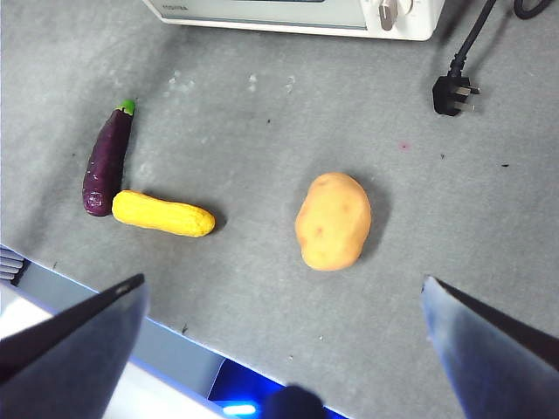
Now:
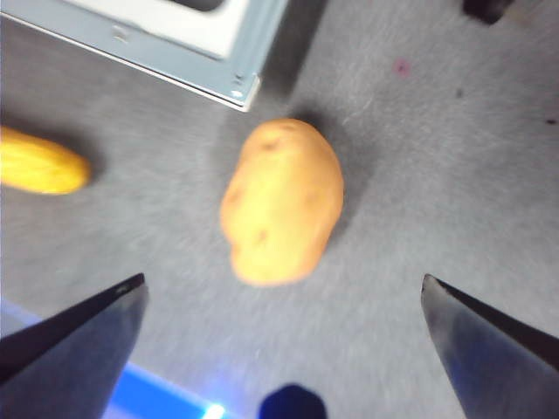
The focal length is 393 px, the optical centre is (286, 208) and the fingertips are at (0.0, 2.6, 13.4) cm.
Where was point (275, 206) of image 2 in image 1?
[326, 212]
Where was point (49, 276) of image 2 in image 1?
[182, 294]
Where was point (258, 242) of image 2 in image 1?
[317, 234]
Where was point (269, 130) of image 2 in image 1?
[323, 177]
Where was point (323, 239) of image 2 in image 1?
[358, 238]
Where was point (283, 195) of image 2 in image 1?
[330, 205]
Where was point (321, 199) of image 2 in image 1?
[353, 208]
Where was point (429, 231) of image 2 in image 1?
[434, 241]
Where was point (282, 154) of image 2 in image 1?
[330, 185]
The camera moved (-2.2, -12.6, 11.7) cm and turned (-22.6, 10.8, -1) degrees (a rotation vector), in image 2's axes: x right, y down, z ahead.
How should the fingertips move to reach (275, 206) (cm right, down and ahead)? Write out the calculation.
In image 1: (326, 212)
Lens distortion: small
Without the rotation = (326, 212) rotated by (22.6, -10.8, 1) degrees = (252, 49)
Shift in y = 49 − 206 = -157 px
Pixels from centre = 49 − 208 = -159 px
Depth = (focal length × move down − pixels from centre × move ahead) ÷ shift = (393 × (-12.6) − (-159) × 11.7) ÷ (-157) = (-4951.8 − (-1860.3)) ÷ (-157) = -3091.5 ÷ (-157) = 19.7 cm
Right of the camera = (x − centre x) × depth ÷ focal length = (275 − 286) × 19.7 ÷ 393 = -0.6 cm
Down from the camera = (y − centre y) × depth ÷ focal length = (206 − 208) × 19.7 ÷ 393 = -0.1 cm
From the fingertips = (right, down, depth) − fingertips = (-0.6, -0.1, 19.7) − (0.0, 2.6, 13.4) = (-0.6, -2.7, 6.3) cm
Between the fingers? no
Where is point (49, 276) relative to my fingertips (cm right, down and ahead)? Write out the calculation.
In image 1: (182, 294)
Lens distortion: small
Without the rotation = (182, 294) rotated by (22.6, -10.8, 1) degrees = (98, 134)
Shift in y = 134 − 276 = -142 px
Pixels from centre = 134 − 208 = -74 px
Depth = (focal length × move down − pixels from centre × move ahead) ÷ shift = (393 × (-12.6) − (-74) × 11.7) ÷ (-142) = (-4951.8 − (-865.8)) ÷ (-142) = -4086 ÷ (-142) = 28.8 cm
Right of the camera = (x − centre x) × depth ÷ focal length = (49 − 286) × 28.8 ÷ 393 = -17.4 cm
Down from the camera = (y − centre y) × depth ÷ focal length = (276 − 208) × 28.8 ÷ 393 = 5.0 cm
From the fingertips = (right, down, depth) − fingertips = (-17.4, 5.0, 28.8) − (0.0, 2.6, 13.4) = (-17.4, 2.4, 15.4) cm
Between the fingers? no
